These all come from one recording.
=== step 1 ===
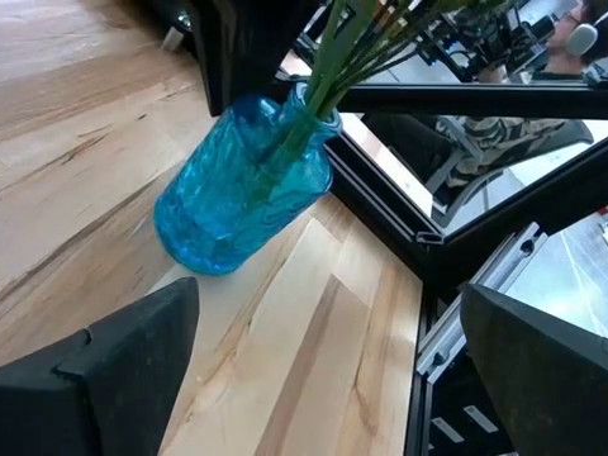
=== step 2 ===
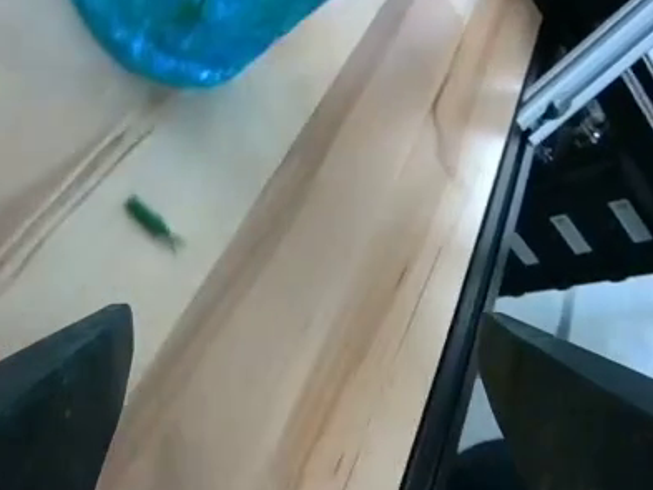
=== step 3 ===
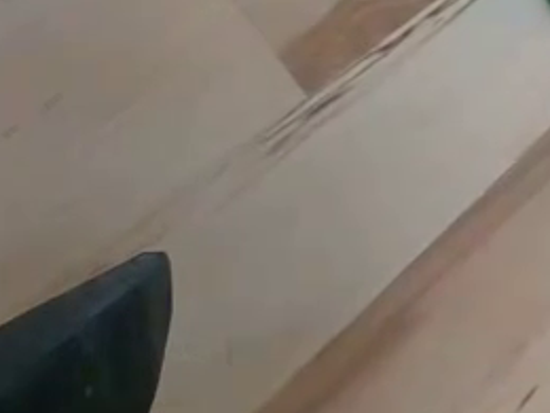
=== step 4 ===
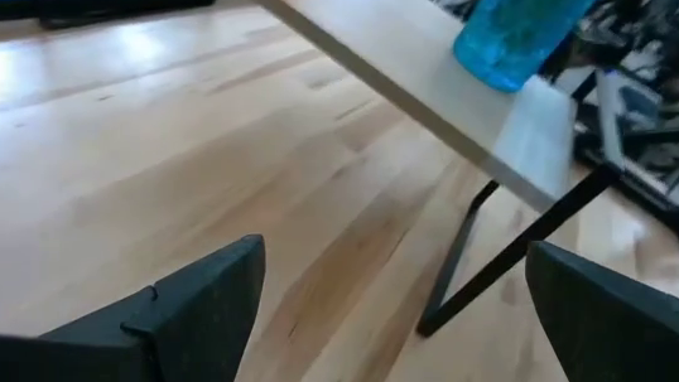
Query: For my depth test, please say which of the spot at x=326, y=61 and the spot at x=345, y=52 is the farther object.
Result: the spot at x=326, y=61
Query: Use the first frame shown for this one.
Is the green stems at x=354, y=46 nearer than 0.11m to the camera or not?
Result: no
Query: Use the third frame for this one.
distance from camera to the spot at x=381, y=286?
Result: 0.152m
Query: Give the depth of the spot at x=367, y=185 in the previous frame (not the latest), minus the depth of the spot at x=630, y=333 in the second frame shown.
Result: -2.428m
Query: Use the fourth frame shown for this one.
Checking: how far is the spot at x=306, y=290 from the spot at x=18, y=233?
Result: 0.166m
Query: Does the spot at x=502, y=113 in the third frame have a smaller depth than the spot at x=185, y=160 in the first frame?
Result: yes
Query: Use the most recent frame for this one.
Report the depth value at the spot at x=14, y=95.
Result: 0.294m
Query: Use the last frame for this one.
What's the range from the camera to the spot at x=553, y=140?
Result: 0.269m
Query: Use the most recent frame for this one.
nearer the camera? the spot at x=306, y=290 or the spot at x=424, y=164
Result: the spot at x=306, y=290
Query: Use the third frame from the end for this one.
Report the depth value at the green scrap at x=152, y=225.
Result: 0.136m
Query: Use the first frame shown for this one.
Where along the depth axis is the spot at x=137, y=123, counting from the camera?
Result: 0.266m
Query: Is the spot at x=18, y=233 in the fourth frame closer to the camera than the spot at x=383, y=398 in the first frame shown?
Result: yes
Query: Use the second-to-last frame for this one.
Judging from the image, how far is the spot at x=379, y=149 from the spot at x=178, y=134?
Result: 0.046m
